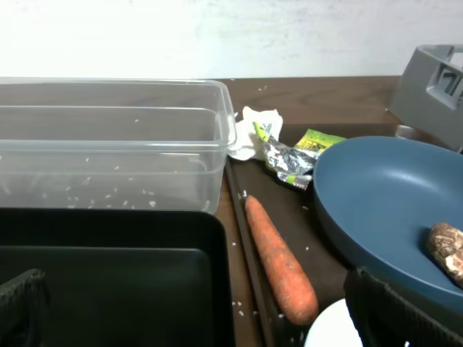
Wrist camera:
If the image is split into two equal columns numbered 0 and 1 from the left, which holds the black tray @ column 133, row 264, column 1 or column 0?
Column 0

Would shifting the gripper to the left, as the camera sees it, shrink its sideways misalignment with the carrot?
No

